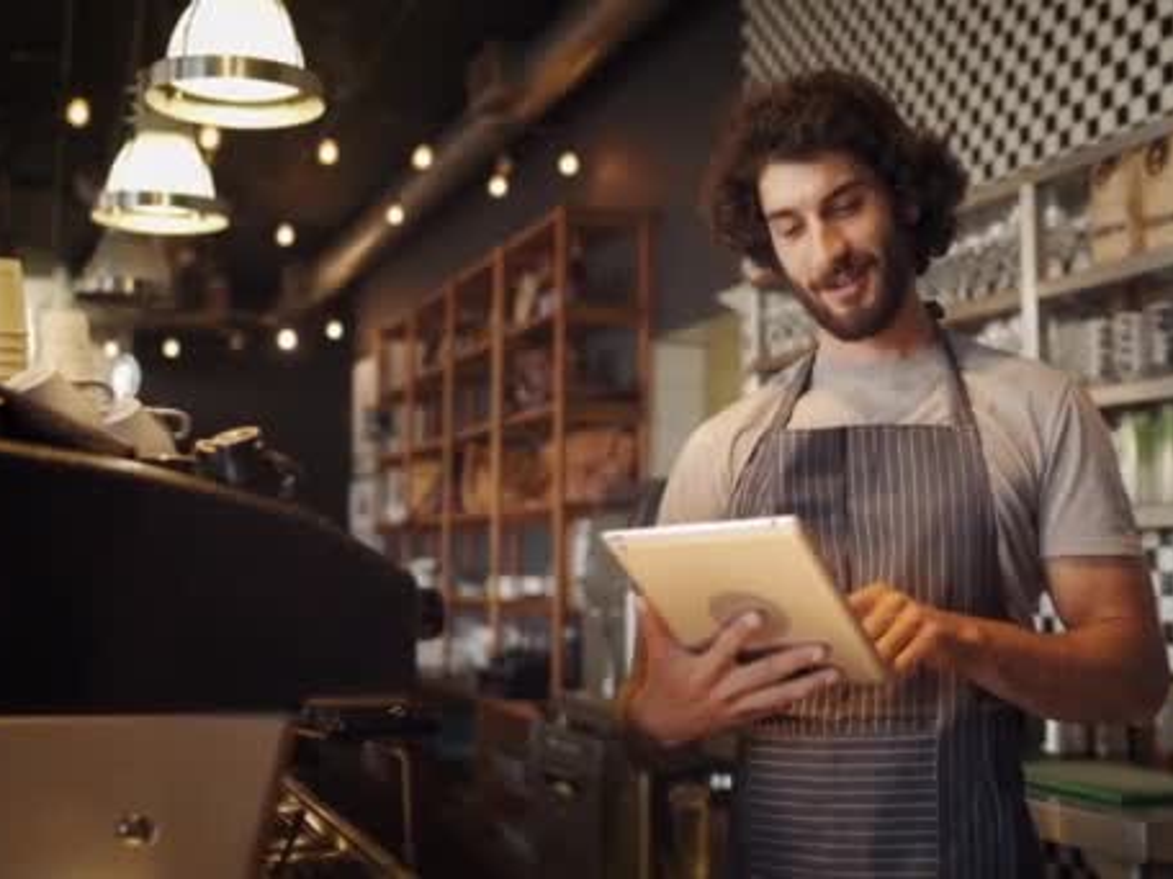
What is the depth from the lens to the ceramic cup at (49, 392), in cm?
126.0
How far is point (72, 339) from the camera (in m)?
2.176
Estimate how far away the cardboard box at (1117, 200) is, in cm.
334.7
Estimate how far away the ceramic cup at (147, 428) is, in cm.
187.6
